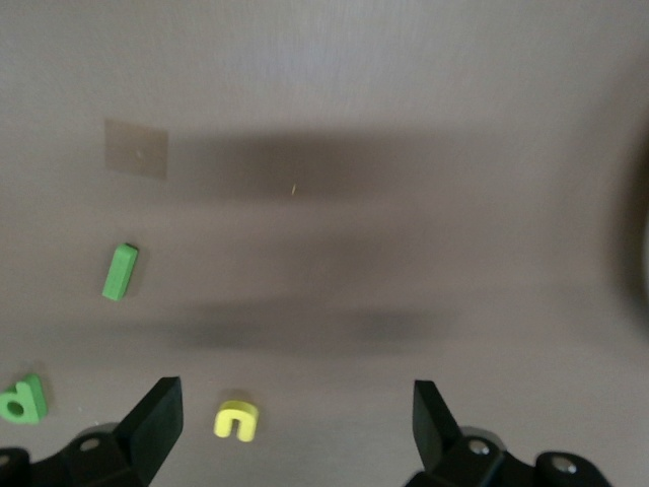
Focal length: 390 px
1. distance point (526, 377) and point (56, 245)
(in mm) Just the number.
267
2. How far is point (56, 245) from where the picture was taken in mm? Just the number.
203
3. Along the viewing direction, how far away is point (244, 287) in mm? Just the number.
208
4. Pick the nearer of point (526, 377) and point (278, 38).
point (278, 38)
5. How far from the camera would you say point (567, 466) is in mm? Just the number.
94
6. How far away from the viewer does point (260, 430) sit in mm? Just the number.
245
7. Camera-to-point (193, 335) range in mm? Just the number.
220
